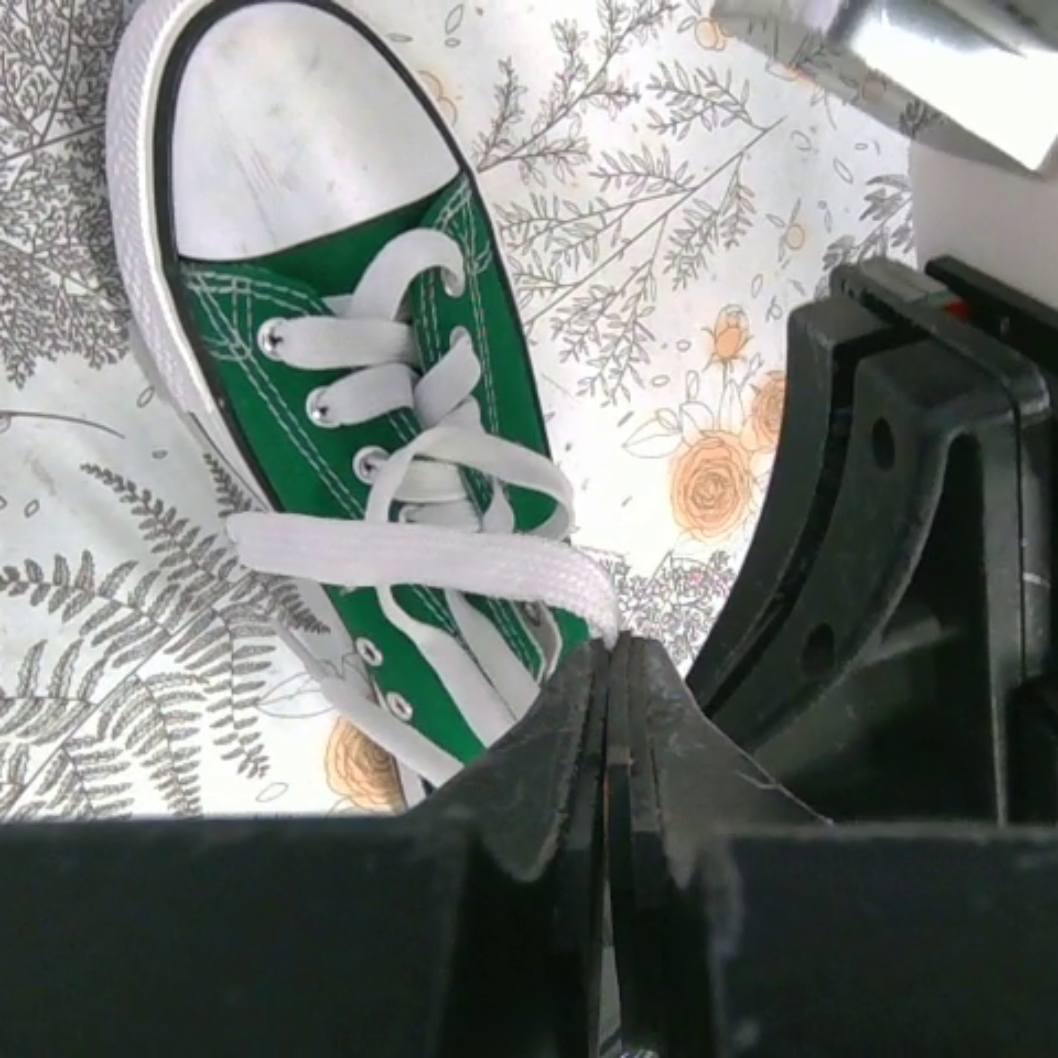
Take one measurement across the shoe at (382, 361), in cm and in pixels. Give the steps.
True size ≈ 8.6 cm
Edge pixels: (195, 424), (519, 316)
Size in pixels = √((519 − 195)² + (424 − 316)²) = 342 px
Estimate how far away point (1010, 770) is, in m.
0.145
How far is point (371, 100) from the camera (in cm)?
21.4
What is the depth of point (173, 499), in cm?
24.3
